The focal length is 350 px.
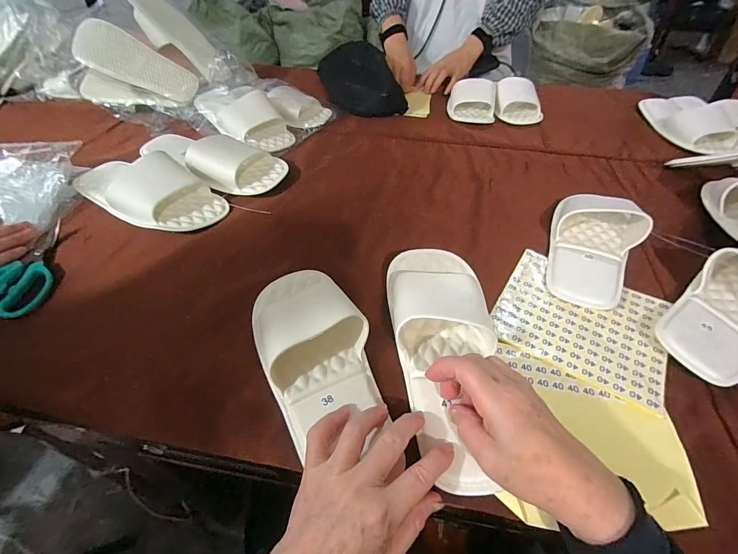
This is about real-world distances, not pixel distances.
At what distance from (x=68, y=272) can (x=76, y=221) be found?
100 millimetres

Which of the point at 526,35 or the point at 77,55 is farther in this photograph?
the point at 526,35

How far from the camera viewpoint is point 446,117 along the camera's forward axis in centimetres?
75.2

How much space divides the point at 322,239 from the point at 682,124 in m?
0.76

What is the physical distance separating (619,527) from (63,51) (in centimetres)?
110.4

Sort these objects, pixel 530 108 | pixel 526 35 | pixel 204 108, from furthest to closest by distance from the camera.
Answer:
pixel 526 35 > pixel 530 108 > pixel 204 108

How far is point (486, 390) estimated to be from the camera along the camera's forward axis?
0.826ft

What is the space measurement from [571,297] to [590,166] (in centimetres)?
35.2

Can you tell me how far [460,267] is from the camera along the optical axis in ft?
1.30

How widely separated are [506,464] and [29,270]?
0.55 m

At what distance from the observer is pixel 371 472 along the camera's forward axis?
0.24 meters

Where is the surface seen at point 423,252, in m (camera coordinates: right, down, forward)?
(0.065, -0.029, 0.413)

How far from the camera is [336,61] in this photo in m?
0.77

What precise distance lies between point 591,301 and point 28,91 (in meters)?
1.15

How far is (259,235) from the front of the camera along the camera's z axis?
18.83 inches

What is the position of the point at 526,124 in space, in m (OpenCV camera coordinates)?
(0.336, -0.325, 0.746)

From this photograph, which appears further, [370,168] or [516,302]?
[370,168]

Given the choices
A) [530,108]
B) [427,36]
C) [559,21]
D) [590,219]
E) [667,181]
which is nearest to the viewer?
[590,219]

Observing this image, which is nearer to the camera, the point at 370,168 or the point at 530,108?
the point at 370,168

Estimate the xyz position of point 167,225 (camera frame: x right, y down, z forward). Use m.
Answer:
(-0.272, -0.069, 0.470)

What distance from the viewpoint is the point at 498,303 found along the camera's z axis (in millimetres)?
401

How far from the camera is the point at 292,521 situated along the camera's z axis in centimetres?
24.9

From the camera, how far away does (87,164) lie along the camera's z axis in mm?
613
